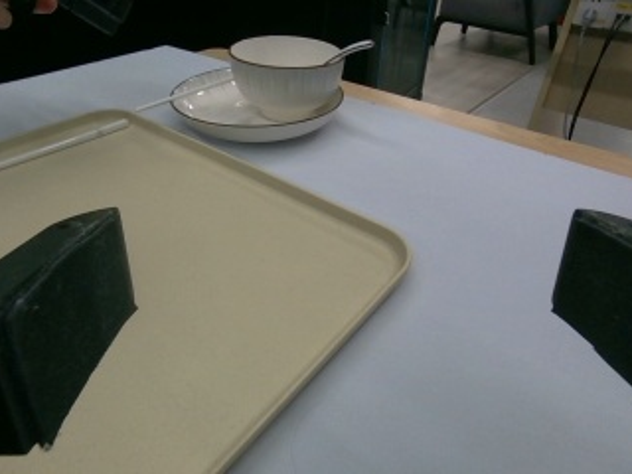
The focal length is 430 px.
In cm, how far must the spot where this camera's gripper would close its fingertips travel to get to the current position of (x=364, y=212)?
23.0

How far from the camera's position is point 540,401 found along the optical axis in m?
0.211

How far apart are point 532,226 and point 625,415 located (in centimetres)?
15.4

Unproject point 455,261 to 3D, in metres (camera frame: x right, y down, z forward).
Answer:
(0.096, 0.017, 0.294)

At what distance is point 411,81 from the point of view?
2016 millimetres

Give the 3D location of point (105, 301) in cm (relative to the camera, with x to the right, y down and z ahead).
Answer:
(-3.8, 1.2, 7.8)

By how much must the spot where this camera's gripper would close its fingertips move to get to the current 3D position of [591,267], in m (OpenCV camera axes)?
(0.046, 0.000, -0.027)

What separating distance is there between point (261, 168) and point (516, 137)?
32.2cm

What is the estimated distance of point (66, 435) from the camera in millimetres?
197

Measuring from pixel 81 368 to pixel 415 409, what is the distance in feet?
0.572

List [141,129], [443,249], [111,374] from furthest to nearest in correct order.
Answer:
[141,129] > [443,249] > [111,374]

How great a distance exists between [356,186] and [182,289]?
173mm

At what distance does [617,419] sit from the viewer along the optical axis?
204 millimetres

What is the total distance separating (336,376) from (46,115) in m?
0.454

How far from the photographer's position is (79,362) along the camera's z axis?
7.0 centimetres

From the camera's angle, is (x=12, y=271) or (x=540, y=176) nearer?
(x=12, y=271)

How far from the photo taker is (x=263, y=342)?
0.777 feet

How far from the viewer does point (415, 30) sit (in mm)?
1892

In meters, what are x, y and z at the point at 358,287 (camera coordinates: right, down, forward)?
(0.027, 0.032, 0.270)

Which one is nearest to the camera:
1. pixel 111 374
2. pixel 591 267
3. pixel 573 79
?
pixel 591 267

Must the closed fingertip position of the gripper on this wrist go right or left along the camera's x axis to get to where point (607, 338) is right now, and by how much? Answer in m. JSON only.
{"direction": "right", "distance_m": 0.047}

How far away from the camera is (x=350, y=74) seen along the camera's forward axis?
1.661 metres

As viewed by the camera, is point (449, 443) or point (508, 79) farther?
point (508, 79)

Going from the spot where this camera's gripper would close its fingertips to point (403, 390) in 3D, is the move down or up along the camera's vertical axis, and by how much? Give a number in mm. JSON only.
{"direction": "down", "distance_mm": 71}

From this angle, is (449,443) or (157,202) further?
(157,202)

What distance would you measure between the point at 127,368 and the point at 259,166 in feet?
0.721

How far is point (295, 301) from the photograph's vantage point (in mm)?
260
